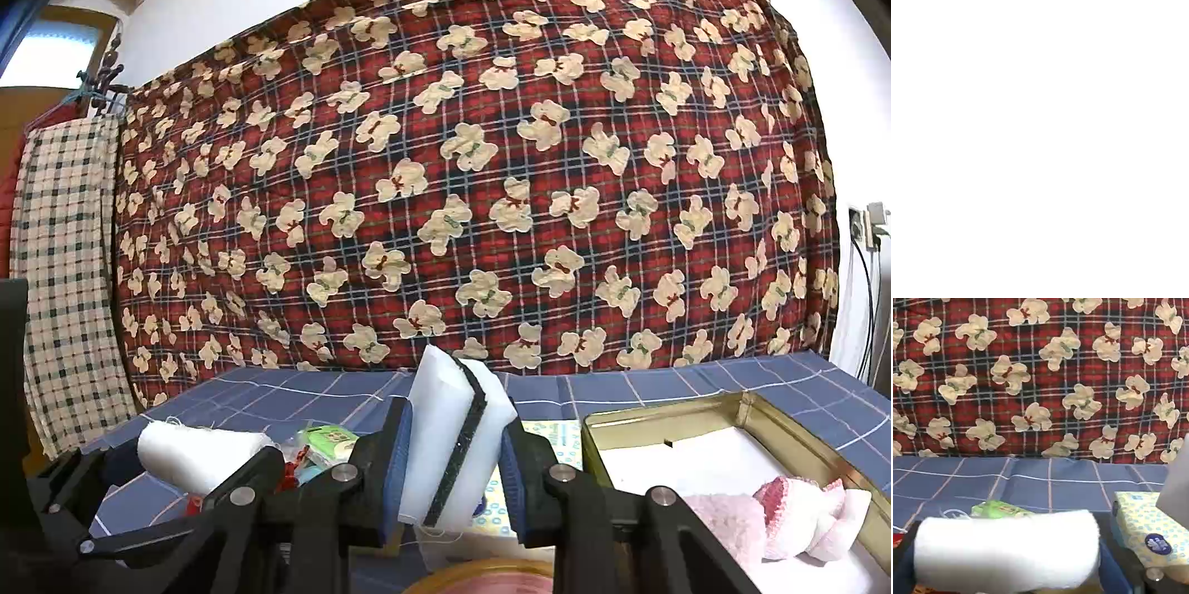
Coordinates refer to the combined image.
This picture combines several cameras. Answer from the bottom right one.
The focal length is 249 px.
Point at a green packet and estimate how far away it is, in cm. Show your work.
Pixel: (999, 508)
Endpoints: (971, 509), (1025, 509)
Size in pixels = 1025 - 971 = 54 px
Actual size: about 6.3 cm
Distance = focal length * actual size / size in pixels = 249 * 6.3 / 54 = 29.1 cm
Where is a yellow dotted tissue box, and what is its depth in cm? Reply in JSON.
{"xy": [1162, 539], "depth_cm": 17.8}
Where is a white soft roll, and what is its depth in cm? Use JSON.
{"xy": [1007, 551], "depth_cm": 8.9}
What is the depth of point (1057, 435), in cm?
48.8
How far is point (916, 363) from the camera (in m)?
0.446
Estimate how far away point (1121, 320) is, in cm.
38.3
